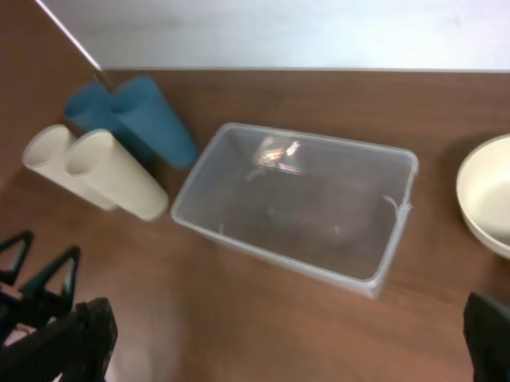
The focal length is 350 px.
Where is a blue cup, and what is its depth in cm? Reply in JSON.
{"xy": [140, 107], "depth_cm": 56.5}
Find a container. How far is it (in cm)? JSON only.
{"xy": [294, 195], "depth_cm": 57.6}
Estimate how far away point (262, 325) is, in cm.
48.1
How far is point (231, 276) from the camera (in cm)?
53.7
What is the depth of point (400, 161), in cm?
45.2
